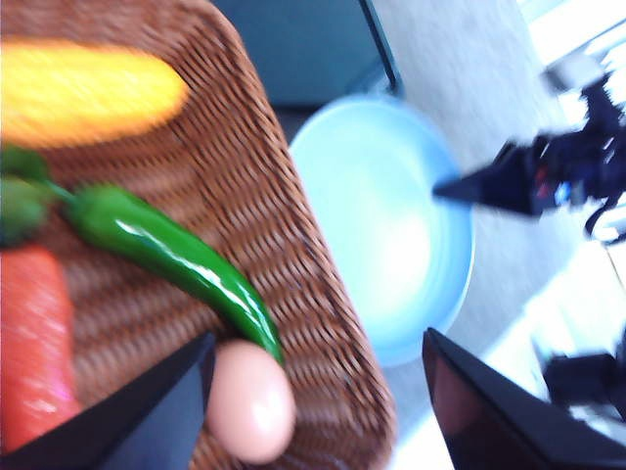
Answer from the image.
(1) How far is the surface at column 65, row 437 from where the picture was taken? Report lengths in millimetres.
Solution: 74 mm.
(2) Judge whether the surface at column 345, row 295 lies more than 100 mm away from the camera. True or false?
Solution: True.
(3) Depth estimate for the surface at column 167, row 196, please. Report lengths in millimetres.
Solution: 263 mm.
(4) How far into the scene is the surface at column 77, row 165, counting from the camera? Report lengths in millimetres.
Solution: 235 mm.
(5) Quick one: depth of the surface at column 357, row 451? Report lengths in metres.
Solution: 0.248 m.
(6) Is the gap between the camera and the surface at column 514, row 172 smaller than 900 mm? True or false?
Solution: True.
